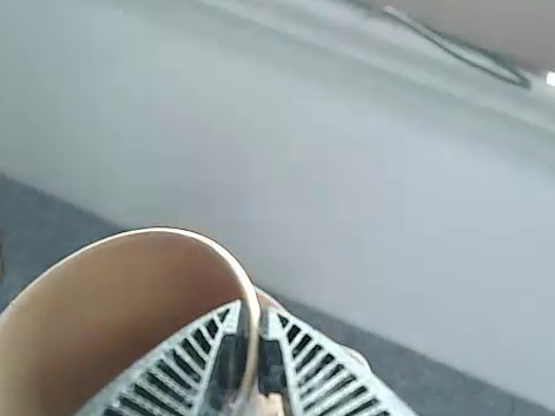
Out of pixel (462, 158) and pixel (118, 184), the one further from the camera is pixel (118, 184).
Along the camera's viewing axis, pixel (451, 278) is 44.2 centimeters out.
The estimated depth of pixel (444, 17) from the camera is 31.9 centimeters.
From the viewpoint of this photo, pixel (365, 73) is 38.6 centimeters away.
The range from the camera to pixel (167, 224) is 52.8 centimeters.
The camera is separated from pixel (79, 4) by 44.6 centimeters.
The actual distance between pixel (444, 17) and pixel (167, 224) is close to 32.3 centimeters.
